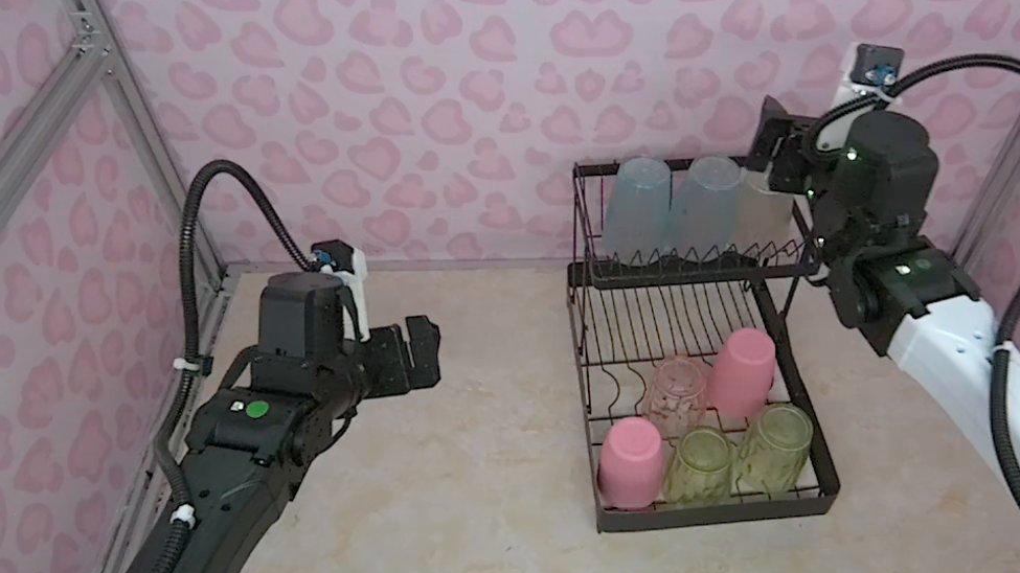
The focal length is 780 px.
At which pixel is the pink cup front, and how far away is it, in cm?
(633, 451), 87.6 cm
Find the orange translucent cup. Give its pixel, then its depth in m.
(678, 385), 1.017 m
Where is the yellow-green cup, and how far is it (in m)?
(769, 216), 0.950 m
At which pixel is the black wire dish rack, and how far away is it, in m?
(698, 382), 1.039 m
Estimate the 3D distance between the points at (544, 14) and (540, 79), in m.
0.089
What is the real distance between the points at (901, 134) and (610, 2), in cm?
48.3
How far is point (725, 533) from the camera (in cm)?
93.6
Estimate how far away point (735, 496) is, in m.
0.942
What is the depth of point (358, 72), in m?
1.013
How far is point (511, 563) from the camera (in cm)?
92.1
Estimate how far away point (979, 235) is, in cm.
119.5
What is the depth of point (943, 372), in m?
0.551
